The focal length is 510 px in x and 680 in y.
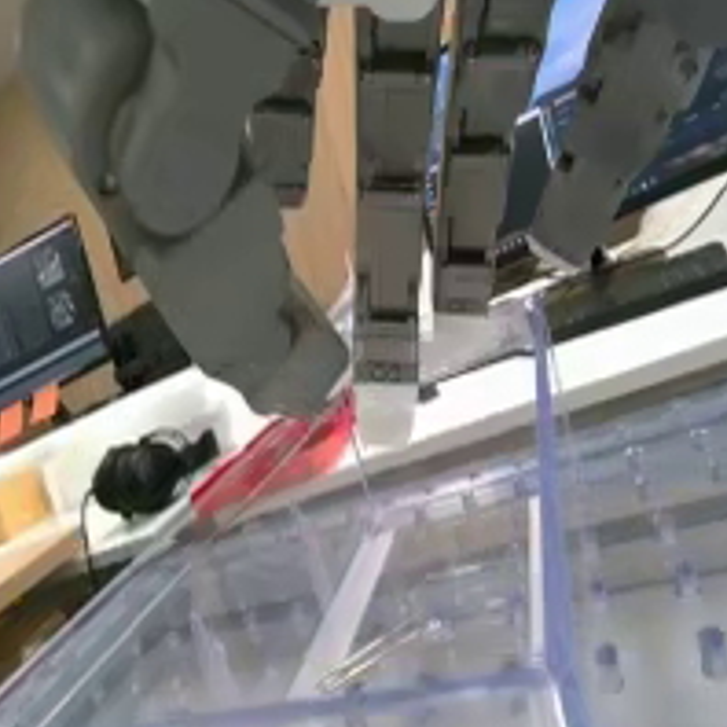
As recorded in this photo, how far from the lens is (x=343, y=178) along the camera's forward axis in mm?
2745

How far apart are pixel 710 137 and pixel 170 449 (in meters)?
0.90

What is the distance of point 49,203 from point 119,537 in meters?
3.49

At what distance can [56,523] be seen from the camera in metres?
1.16

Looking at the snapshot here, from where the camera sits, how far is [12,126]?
11.547ft

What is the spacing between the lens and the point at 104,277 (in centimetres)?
346.3

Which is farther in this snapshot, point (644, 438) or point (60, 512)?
point (60, 512)

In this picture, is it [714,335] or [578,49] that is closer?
[714,335]

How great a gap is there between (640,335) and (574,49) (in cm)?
43.2

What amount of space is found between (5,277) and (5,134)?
2.79m

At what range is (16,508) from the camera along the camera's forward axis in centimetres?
120.4

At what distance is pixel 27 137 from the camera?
349.6 cm

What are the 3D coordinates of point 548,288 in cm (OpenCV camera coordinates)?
(34.0, -10.4, 91.6)

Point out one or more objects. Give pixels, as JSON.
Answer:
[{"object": "clear container", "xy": [548, 578]}]

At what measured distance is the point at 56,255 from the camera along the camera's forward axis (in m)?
1.40

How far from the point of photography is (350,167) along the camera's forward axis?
272.4 cm

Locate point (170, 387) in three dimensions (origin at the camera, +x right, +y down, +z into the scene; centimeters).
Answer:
(-37.4, 3.5, 98.1)

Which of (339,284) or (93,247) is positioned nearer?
(339,284)
